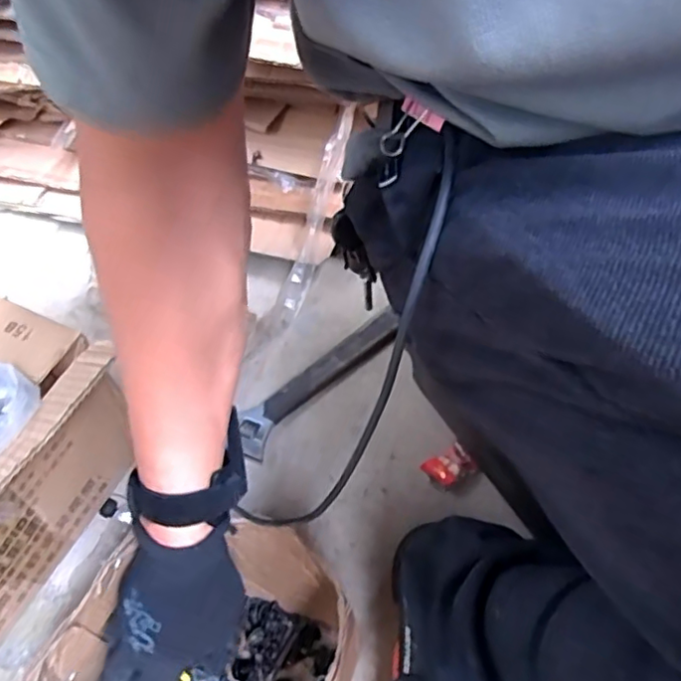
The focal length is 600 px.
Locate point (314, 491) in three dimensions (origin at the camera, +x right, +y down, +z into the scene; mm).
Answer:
(-26, 142, 581)

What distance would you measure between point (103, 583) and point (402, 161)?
0.36 meters

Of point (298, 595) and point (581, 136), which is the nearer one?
point (581, 136)

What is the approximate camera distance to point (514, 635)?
0.916ft

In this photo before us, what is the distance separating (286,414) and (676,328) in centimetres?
48.8

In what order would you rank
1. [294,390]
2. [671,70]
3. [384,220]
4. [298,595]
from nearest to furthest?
[671,70]
[384,220]
[298,595]
[294,390]

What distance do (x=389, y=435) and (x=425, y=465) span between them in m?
0.05

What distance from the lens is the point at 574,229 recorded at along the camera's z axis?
0.699 feet

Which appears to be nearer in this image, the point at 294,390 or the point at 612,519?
the point at 612,519

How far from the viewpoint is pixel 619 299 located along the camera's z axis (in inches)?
7.04

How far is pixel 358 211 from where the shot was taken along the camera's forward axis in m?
0.35

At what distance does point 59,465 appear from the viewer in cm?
48.2

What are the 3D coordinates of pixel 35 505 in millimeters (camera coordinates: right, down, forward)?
(-243, 129, 471)

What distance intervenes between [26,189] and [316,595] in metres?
0.70

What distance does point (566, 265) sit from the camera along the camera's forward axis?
7.91 inches

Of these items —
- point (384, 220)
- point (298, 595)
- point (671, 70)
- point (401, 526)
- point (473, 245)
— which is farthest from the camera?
point (401, 526)

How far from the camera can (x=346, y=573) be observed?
0.53 meters

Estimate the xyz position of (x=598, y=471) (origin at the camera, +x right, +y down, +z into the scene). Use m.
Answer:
(0.078, 0.039, 0.190)

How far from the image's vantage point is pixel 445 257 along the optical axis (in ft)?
0.86

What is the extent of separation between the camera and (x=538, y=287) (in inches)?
7.95

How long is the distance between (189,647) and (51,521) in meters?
0.19

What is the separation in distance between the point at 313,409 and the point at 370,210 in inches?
13.22

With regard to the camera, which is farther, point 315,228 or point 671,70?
point 315,228
